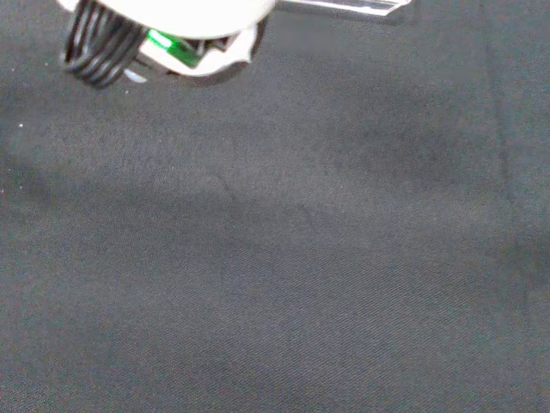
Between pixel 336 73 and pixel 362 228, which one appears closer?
pixel 362 228

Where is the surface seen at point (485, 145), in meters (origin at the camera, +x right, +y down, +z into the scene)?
(0.098, -0.029, 0.249)

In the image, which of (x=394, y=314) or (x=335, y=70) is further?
(x=335, y=70)

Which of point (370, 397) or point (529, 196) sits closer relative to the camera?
point (370, 397)

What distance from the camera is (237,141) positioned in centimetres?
24.0

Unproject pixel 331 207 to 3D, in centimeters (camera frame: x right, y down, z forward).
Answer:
(2.3, 0.0, 22.6)

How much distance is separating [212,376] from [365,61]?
0.17 m

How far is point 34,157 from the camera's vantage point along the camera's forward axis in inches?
8.93

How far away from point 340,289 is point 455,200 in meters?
0.07

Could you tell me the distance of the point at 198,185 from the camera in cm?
22.6

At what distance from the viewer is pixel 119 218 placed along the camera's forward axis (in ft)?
0.71

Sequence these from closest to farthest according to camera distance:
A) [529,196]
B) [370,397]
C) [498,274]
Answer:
[370,397] < [498,274] < [529,196]

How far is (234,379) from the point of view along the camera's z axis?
18.7 centimetres

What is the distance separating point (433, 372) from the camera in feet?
0.64

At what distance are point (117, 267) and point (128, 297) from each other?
0.044ft

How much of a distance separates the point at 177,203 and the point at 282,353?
76mm

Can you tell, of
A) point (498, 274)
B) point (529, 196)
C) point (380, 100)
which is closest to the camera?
point (498, 274)

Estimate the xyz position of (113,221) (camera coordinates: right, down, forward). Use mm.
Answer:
(-67, 6, 214)

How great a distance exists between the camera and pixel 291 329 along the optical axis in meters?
0.20

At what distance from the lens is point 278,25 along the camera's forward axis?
280mm

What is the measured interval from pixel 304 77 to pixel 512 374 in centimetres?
16.1

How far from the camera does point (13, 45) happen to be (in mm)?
258

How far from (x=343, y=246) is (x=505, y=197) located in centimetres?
7.9
